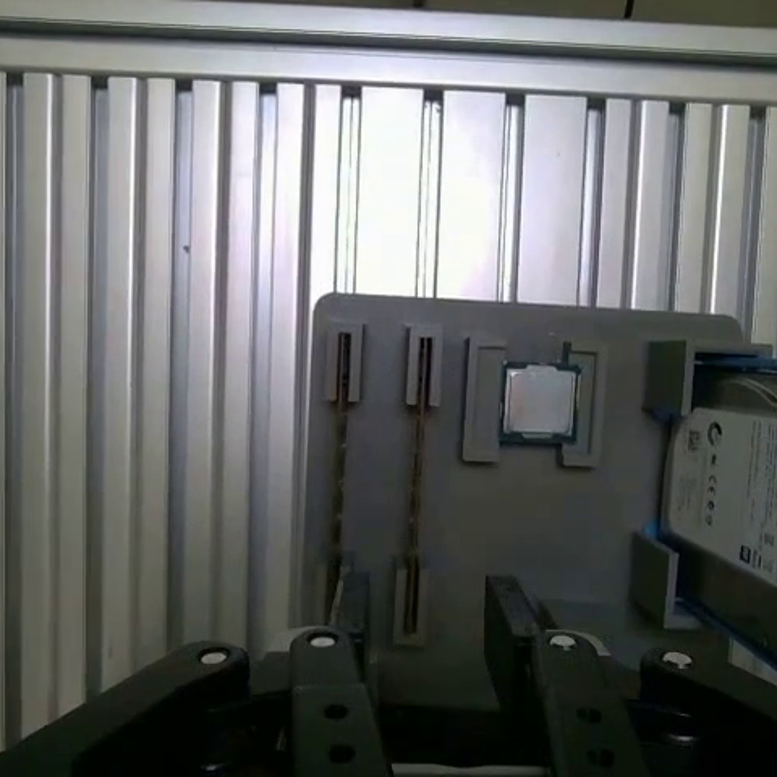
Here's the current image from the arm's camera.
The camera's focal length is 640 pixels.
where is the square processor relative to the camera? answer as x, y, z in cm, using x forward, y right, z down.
[29.4, 7.1, 0.2]
